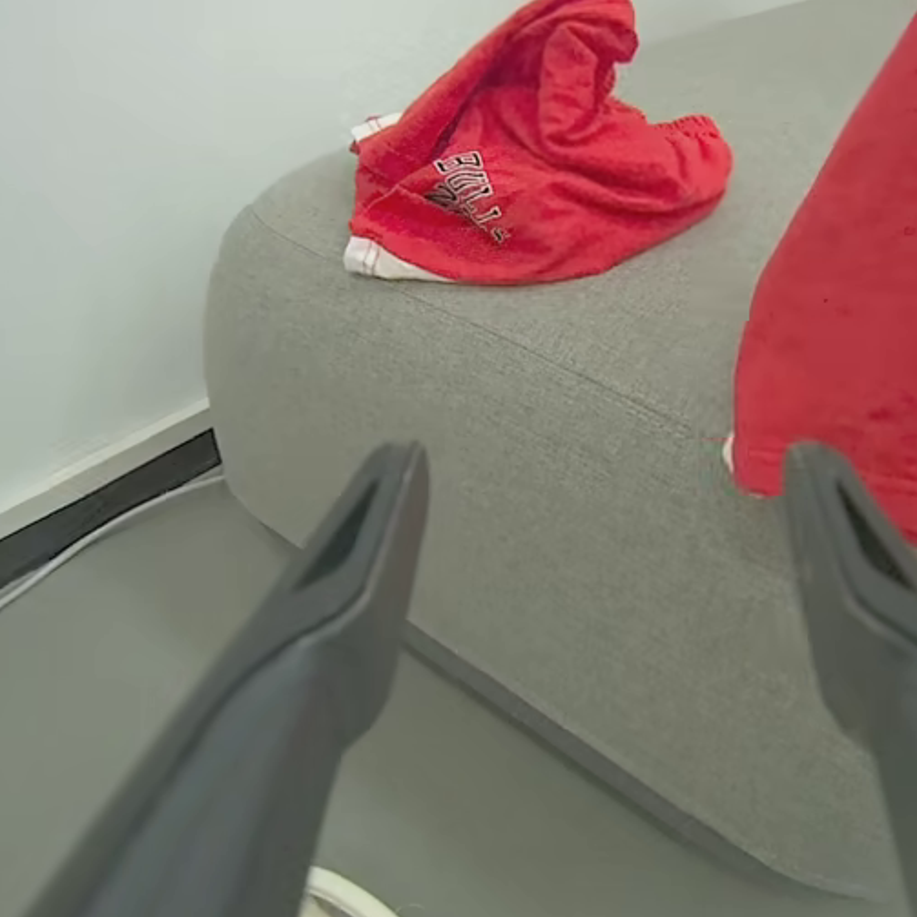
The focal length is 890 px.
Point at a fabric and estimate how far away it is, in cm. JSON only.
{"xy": [529, 185], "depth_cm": 42.3}
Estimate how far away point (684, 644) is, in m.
0.39
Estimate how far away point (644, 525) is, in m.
0.38
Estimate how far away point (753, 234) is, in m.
0.45
